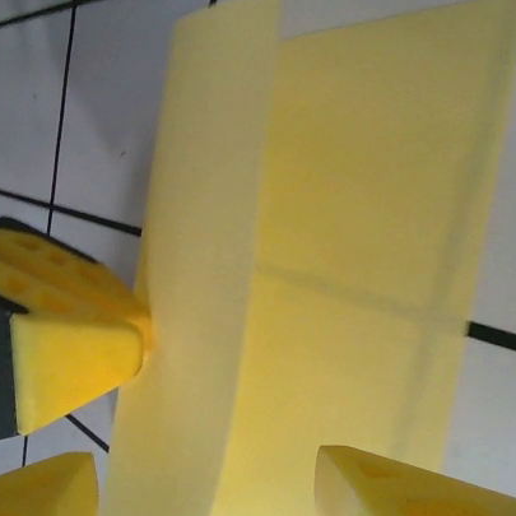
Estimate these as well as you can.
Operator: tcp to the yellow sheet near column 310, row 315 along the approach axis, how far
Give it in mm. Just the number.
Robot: 64
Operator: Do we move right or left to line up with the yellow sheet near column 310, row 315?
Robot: right
